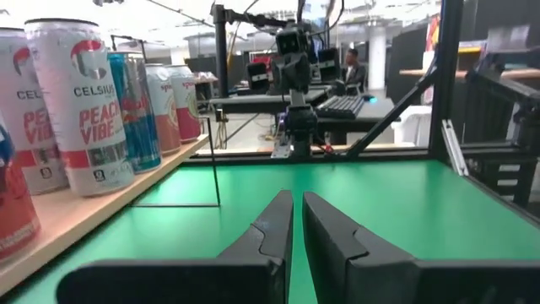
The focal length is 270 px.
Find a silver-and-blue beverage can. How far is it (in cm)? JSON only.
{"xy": [126, 62], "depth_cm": 28.6}
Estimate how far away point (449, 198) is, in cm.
51.8
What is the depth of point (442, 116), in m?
0.685
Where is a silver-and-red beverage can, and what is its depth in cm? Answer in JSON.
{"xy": [158, 77], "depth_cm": 35.7}
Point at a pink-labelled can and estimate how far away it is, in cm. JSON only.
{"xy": [182, 79], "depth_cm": 42.1}
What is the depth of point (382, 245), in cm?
6.4
